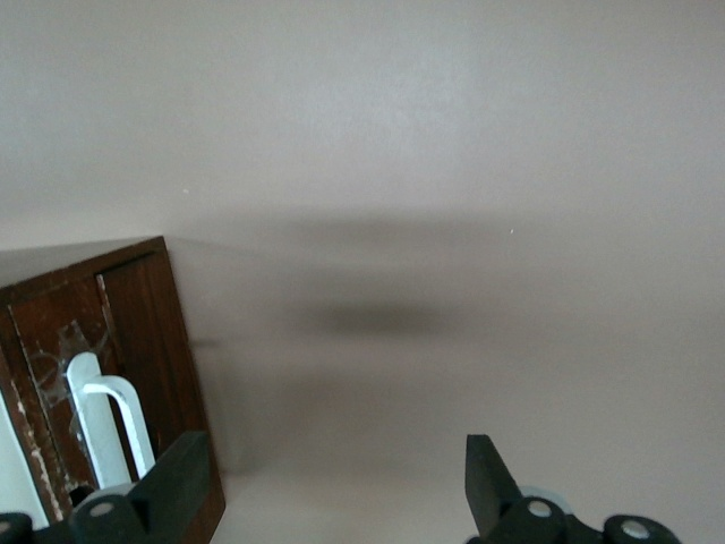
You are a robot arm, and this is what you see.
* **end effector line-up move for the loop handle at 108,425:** 19 centimetres left; 9 centimetres down
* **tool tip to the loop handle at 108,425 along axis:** 17 centimetres
